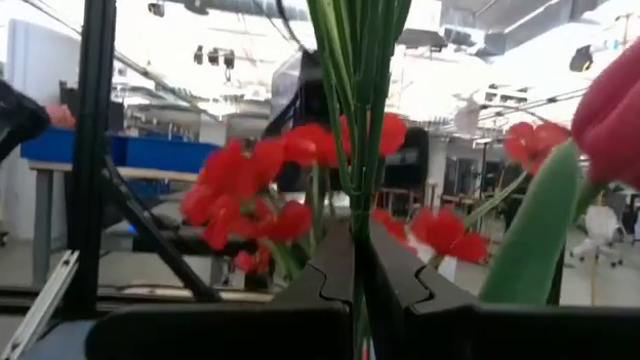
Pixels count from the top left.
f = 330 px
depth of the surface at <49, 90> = 320 cm.
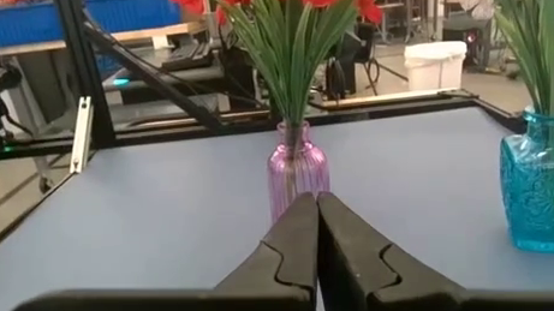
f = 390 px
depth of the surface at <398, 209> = 45 cm.
